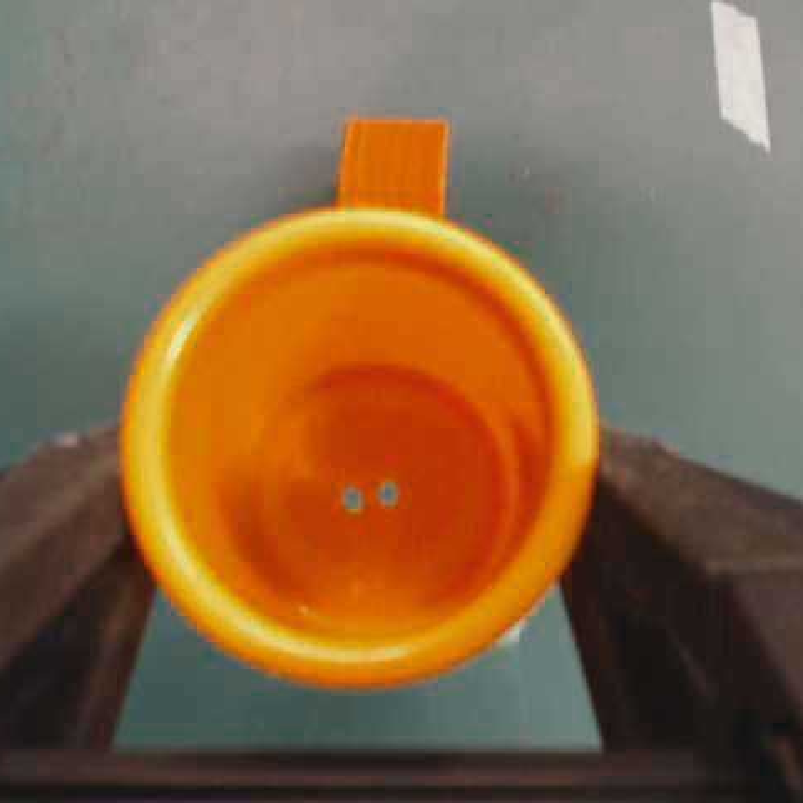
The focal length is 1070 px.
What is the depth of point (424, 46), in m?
0.276
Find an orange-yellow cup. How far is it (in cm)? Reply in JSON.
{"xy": [360, 414], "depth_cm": 15.8}
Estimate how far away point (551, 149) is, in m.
0.264
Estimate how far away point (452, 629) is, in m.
0.112
